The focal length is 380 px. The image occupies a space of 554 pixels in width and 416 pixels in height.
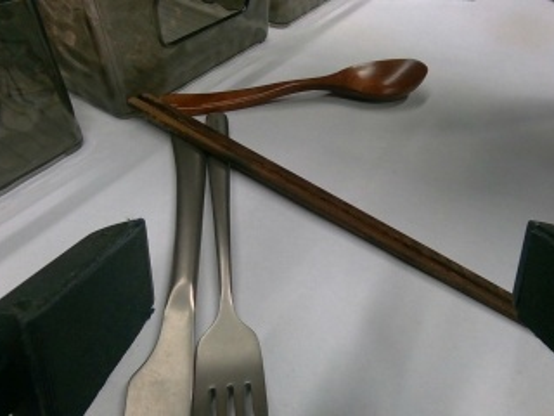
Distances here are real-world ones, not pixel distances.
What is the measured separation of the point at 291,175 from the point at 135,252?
11.5 centimetres

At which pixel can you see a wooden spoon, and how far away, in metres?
[348,82], 0.246 metres

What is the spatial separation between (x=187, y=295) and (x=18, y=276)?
0.224 feet

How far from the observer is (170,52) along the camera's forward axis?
22.4 centimetres

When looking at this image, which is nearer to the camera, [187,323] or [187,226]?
[187,323]

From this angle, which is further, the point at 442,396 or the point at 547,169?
the point at 547,169

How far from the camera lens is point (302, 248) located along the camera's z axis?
0.172 metres

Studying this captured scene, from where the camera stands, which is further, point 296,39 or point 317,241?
point 296,39

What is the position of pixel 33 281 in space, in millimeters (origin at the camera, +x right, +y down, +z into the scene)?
(-40, 12, 65)

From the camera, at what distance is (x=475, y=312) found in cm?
15.6

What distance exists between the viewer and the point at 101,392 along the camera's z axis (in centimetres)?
12.8

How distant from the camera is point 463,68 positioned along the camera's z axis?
30.3 cm

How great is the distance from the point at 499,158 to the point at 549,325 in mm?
183

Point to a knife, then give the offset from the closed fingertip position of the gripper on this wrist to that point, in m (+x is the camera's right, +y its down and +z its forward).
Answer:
(179,286), offset (-0.055, 0.024, 0.037)

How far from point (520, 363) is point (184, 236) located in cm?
14.6

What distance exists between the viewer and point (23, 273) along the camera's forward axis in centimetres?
15.5

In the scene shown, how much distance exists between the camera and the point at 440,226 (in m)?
0.187

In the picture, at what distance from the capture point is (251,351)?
0.138m

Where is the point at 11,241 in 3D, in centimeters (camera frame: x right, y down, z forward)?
(-11.2, 1.4, 16.5)
